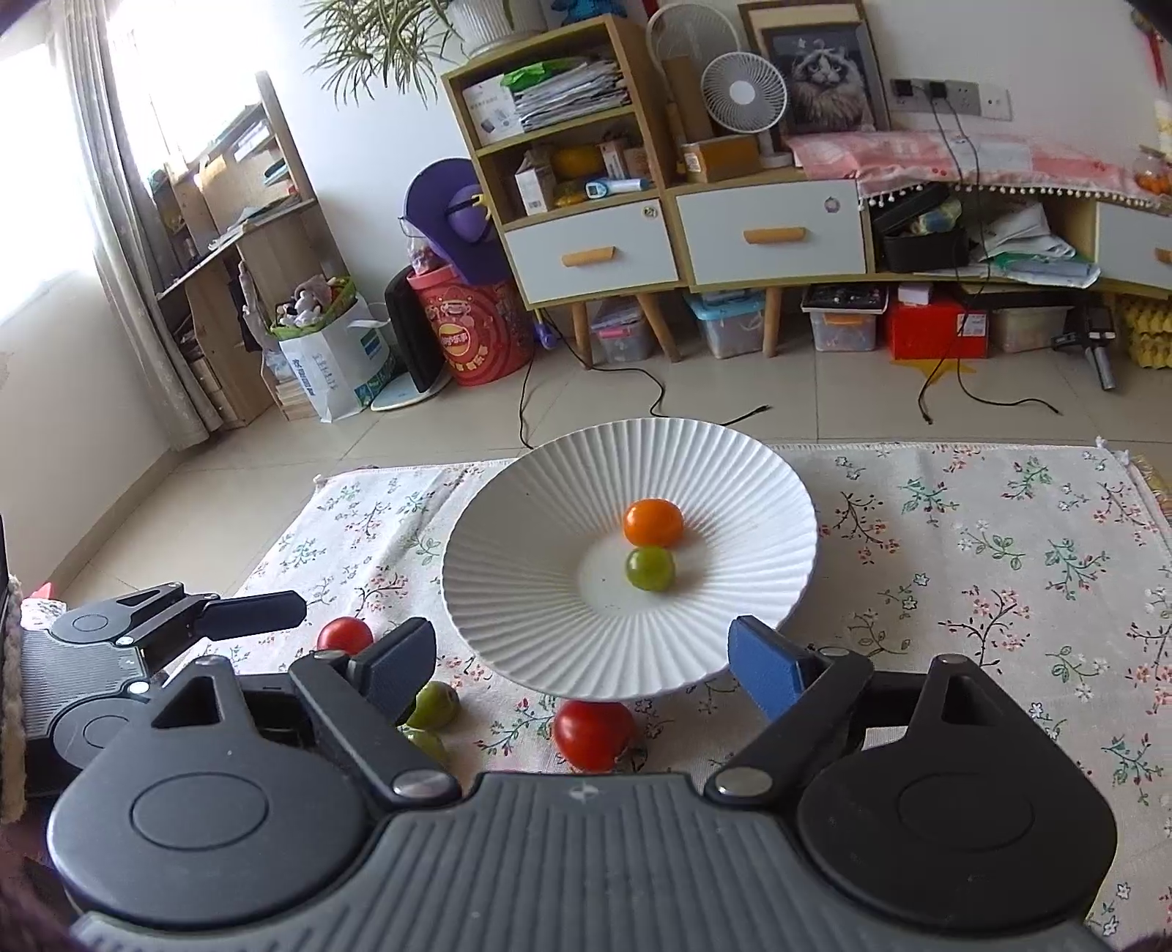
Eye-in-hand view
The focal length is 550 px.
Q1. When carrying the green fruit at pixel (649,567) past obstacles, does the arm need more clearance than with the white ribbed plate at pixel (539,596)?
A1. no

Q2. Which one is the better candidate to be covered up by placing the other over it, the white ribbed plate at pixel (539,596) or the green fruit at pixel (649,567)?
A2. the green fruit

